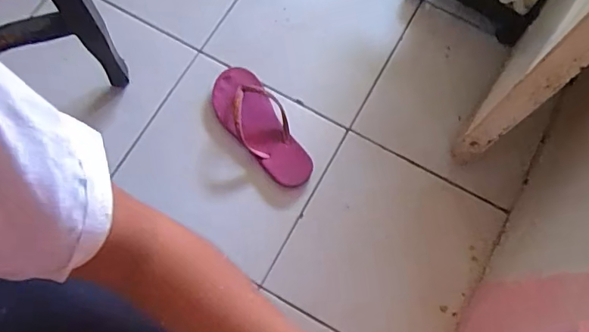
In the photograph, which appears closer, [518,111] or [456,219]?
[518,111]

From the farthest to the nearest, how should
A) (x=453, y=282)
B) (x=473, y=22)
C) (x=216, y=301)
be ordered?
(x=473, y=22) > (x=453, y=282) > (x=216, y=301)

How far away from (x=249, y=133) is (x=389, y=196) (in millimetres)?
259

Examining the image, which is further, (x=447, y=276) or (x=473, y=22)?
(x=473, y=22)

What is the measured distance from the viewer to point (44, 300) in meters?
0.539

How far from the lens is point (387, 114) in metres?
0.901

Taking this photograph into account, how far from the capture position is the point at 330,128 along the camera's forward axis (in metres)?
0.875

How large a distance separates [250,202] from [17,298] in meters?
0.385

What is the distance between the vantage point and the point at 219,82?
2.844ft

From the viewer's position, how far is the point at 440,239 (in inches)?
32.34

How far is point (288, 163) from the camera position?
84.5cm

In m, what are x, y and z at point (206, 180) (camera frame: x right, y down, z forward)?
(-0.147, 0.023, 0.839)

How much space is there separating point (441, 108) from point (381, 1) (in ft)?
0.806

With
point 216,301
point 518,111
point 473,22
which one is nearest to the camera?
point 216,301

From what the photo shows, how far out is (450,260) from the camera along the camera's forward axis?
80.8cm

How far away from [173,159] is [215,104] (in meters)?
0.116

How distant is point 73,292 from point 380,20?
716 mm

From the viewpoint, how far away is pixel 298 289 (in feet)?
2.612

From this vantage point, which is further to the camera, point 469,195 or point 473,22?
point 473,22

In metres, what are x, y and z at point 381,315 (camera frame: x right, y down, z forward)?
(0.136, 0.233, 0.786)

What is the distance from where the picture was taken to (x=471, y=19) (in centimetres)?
95.9

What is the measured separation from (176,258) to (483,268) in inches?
22.57

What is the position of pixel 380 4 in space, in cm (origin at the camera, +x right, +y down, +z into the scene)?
(16.6, -31.2, 97.2)
